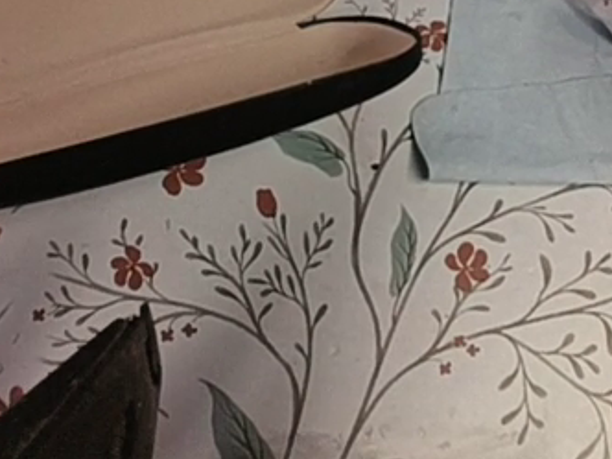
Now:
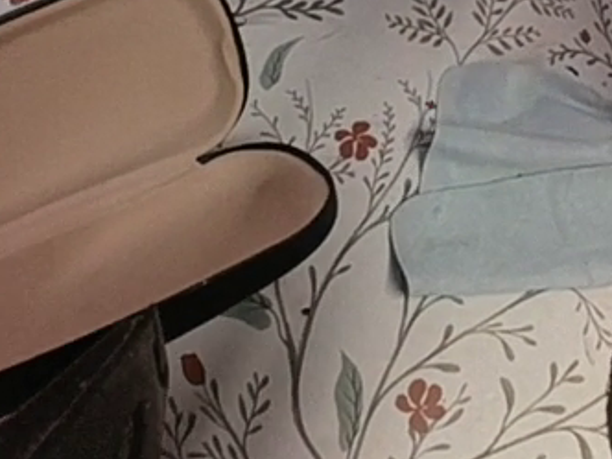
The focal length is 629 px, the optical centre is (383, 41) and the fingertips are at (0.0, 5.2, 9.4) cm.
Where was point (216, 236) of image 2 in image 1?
[315, 69]
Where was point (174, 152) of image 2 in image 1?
[276, 15]
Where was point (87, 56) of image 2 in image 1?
out of view
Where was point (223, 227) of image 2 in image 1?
[318, 62]
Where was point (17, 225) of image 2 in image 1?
[126, 57]
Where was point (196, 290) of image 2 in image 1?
[296, 90]
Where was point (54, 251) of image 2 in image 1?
[155, 77]
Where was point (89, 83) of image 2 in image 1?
out of view
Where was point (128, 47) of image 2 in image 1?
out of view
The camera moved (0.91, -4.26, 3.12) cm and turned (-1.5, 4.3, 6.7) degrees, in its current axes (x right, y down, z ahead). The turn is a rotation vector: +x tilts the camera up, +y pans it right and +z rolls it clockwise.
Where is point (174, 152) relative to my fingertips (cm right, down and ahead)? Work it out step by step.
In image 1: (276, 15)
Lens distortion: small
With the camera's turn undone = (276, 15) rotated by (1.5, -4.3, -6.7) degrees = (223, 14)
Parallax in y = 14 - 152 = -138 px
Pixels from centre = 14 - 41 = -27 px
Depth = (focal length * move down - pixels from centre * move ahead) / parallax = (629 * (-4.26) - (-27) * 3.12) / (-138) = (-2679.54 - (-84.24)) / (-138) = -2595.3 / (-138) = 18.8 cm
Right of the camera: about -6.6 cm
Down from the camera: about 3.5 cm
Offset = (right, down, depth) - fingertips = (-6.6, 3.5, 18.8) - (0.0, 5.2, 9.4) = (-6.6, -1.7, 9.4) cm
Between the fingers? no
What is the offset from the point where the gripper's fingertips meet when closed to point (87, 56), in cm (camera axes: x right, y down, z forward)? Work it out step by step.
In image 1: out of view, so can't triangulate
Depth: about 16.8 cm
Right of the camera: about -8.5 cm
Down from the camera: about 0.4 cm
Offset = (right, down, depth) - fingertips = (-8.5, 0.4, 16.8) - (0.0, 5.2, 9.4) = (-8.5, -4.8, 7.4) cm
Between the fingers? no
